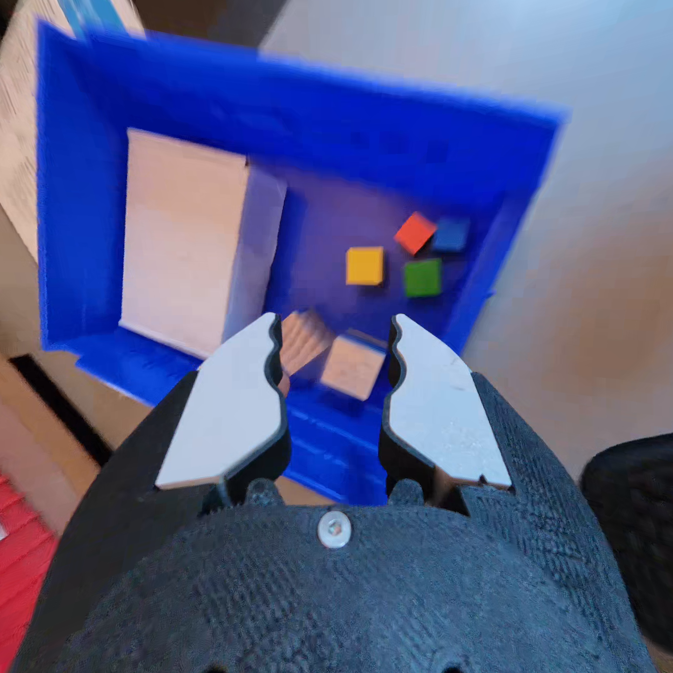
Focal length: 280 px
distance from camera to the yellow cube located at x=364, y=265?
8.3 inches

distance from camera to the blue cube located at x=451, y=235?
7.7 inches

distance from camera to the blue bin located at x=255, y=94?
6.1 inches

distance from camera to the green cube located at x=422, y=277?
7.9 inches

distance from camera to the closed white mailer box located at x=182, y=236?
8.6 inches

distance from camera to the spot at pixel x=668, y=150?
6.7 inches

